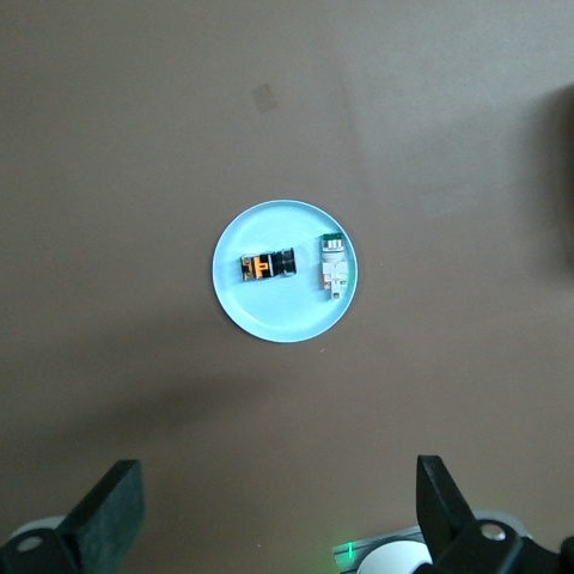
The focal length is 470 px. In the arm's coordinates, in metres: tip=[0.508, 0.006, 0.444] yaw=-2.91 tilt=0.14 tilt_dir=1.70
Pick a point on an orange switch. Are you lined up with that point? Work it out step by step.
Orange switch: pixel (268, 266)
Where the gripper would land: (309, 260)
Gap right in the image ~ -0.051 m
Gap up in the image ~ -0.001 m
Image right, in the arm's axes = (cos(yaw), sin(yaw)) = (cos(-2.91), sin(-2.91)) = (-0.973, -0.230)
Image up, in the arm's axes = (-sin(yaw), cos(yaw)) = (0.230, -0.973)
Move = gap right * image right + gap up * image up = -0.051 * (-0.973, -0.230) + (-0.001) * (0.230, -0.973) = (0.049, 0.013) m
New position = tip + move = (0.508, 0.006) + (0.049, 0.013) = (0.557, 0.019) m
Length of the move = sqrt(0.049**2 + 0.013**2) = 0.051 m
Lined up (within 0.02 m)? 0.051 >= 0.02, so no
